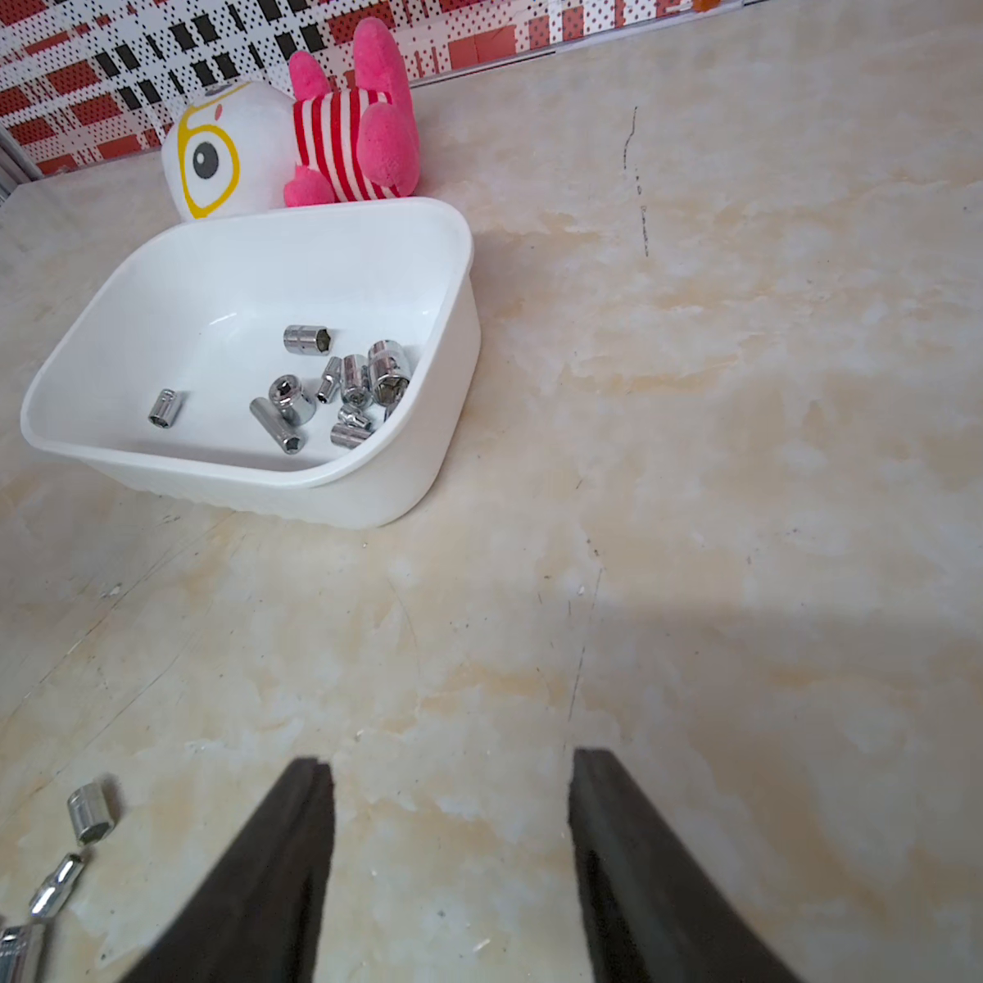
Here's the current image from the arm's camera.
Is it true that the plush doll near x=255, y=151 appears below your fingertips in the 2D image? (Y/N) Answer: N
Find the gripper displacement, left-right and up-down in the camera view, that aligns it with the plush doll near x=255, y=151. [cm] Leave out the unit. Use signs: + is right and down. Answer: (-13.1, -10.9)
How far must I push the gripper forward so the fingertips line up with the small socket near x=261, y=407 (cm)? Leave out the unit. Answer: 25.1
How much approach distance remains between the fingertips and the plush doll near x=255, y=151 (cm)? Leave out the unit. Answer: 36.7
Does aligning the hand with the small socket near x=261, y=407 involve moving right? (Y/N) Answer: N
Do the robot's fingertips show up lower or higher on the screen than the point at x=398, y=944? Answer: higher
